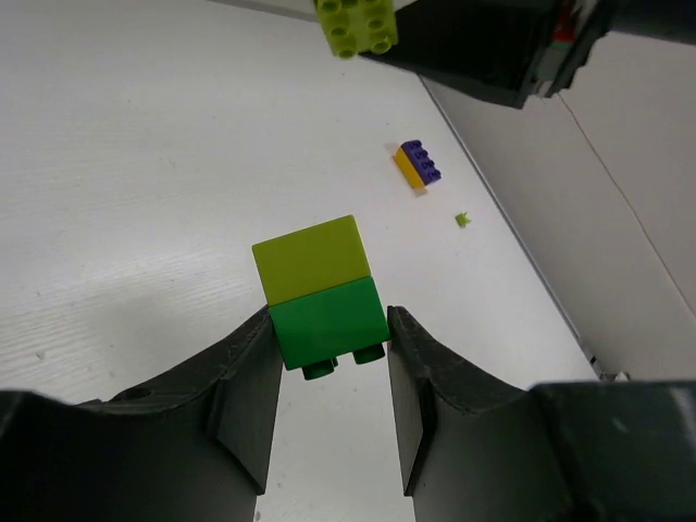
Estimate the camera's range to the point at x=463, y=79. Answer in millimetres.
The depth is 200 mm.
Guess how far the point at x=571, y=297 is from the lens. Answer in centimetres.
Roughly 73.9 cm.
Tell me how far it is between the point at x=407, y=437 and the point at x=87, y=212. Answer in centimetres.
I get 29.9 cm.
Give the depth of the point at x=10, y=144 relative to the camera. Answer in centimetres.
Roughly 29.6 cm.
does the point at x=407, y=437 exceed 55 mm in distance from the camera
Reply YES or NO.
YES
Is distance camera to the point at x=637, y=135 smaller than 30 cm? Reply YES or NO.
NO
